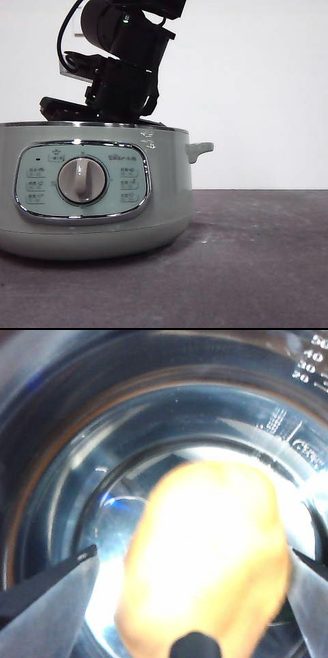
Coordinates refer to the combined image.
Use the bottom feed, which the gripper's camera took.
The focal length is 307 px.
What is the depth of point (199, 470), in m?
0.10
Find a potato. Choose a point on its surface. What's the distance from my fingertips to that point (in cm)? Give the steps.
Where the fingertips would meet: pixel (190, 552), depth ≈ 13.4 cm
Potato: pixel (205, 563), depth ≈ 9.4 cm
Forward = object depth - fingertip depth = 9.4 - 13.4 = -4.0 cm
Right of the fingertips ≈ 0.5 cm
Down from the fingertips ≈ -0.4 cm
Distance = √(forward² + right² + down²) = √((-4.0)² + 0.5² + (-0.4)²) = 4.1 cm
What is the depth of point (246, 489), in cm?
10.2
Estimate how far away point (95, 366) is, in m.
0.12
